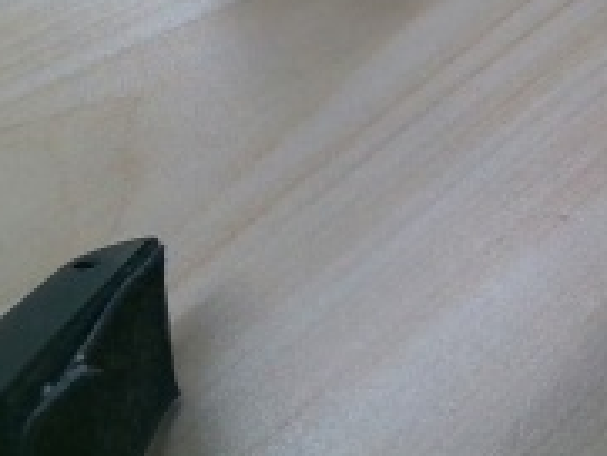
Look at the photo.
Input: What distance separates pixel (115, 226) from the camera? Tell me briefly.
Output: Maybe 11.9 centimeters.
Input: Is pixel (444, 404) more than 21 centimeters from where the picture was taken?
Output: no
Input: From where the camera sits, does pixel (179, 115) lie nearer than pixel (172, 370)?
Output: no
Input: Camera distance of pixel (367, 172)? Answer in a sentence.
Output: The depth is 12.0 centimeters.
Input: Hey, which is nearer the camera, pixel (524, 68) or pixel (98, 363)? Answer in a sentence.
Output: I'd say pixel (98, 363).
